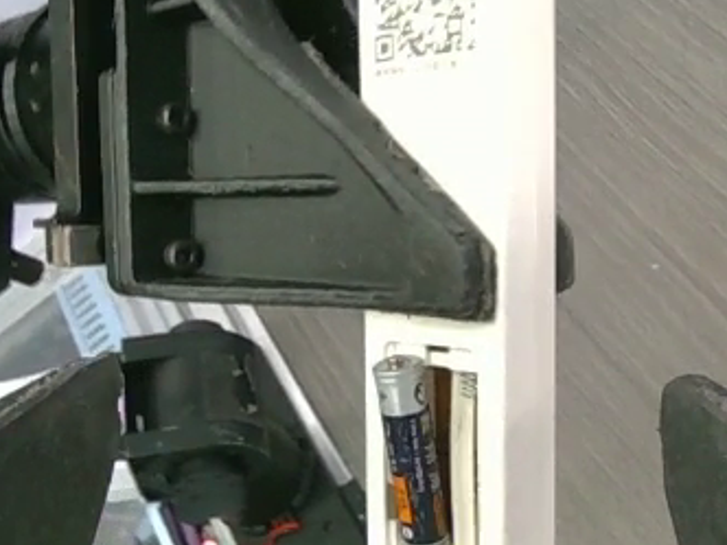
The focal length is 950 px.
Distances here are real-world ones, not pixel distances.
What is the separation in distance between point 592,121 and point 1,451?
1.812 ft

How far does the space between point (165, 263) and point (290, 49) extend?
54 millimetres

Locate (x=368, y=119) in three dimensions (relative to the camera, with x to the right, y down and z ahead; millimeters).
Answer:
(1, -30, 186)

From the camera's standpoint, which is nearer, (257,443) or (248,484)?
(257,443)

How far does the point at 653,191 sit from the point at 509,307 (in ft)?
1.406

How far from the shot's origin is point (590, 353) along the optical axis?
540 mm

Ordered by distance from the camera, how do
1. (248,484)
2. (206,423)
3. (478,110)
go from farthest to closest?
(248,484) > (206,423) > (478,110)

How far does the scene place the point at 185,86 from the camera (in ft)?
0.690

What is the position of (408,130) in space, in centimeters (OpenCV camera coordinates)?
(0.9, -2.8, 18.4)

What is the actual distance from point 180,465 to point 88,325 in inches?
10.97

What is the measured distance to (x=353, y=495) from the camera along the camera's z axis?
0.560m

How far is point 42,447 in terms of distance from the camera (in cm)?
12.1

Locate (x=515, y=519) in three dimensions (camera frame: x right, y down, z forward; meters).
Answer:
(0.029, 0.047, 0.177)

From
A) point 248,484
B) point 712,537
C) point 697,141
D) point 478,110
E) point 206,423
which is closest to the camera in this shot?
point 712,537

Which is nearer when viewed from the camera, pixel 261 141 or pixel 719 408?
pixel 719 408

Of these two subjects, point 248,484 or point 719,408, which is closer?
point 719,408

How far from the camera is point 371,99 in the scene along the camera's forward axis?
0.622 ft

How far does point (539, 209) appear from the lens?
0.179 metres

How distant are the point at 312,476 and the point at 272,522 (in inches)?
1.37

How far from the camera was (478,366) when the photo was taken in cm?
17.6

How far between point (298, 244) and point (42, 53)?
0.096 meters

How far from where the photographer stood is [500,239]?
0.565 ft

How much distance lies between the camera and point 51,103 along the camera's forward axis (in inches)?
9.47
